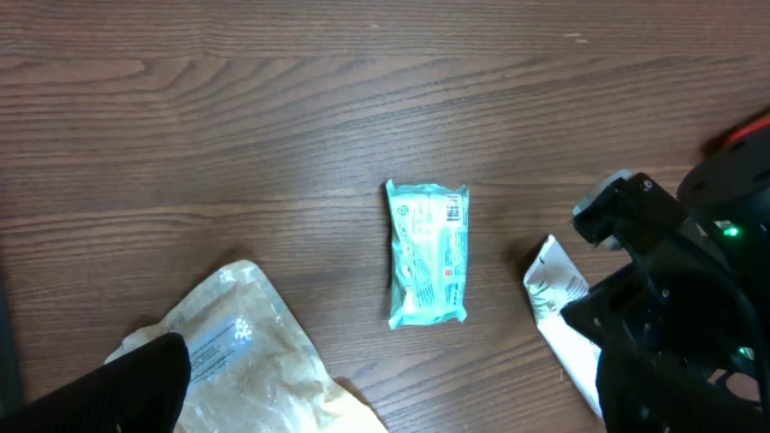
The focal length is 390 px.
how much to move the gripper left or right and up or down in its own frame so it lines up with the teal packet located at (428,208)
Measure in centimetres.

3.7cm right and 7.4cm down

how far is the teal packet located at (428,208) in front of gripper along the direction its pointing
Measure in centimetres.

24.5cm

